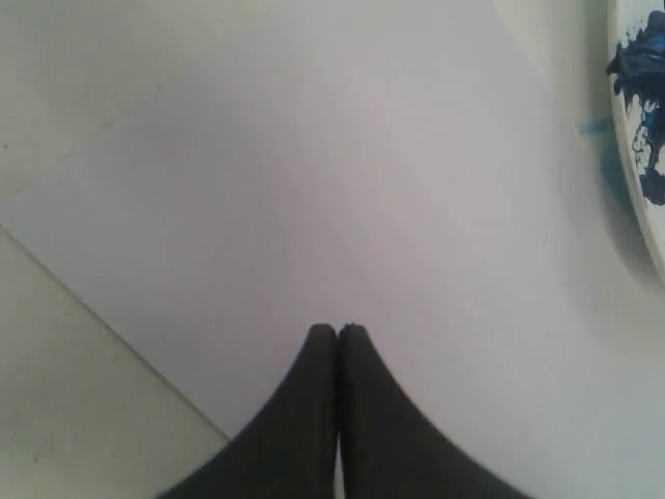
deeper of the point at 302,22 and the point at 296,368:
The point at 302,22
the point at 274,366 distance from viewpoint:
17.1cm
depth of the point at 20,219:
14.0cm
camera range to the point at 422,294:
20.3cm
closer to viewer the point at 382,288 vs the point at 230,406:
The point at 230,406
